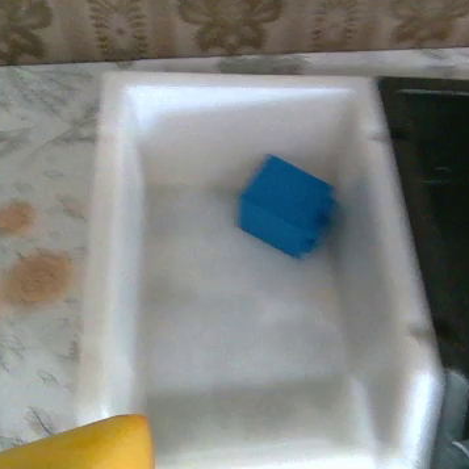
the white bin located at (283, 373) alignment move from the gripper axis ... Left: 0.015 metres; down: 0.092 metres.
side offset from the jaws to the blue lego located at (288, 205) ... Left: 0.013 metres.
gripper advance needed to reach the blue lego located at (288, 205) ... 0.168 metres.
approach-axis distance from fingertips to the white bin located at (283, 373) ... 0.128 metres.
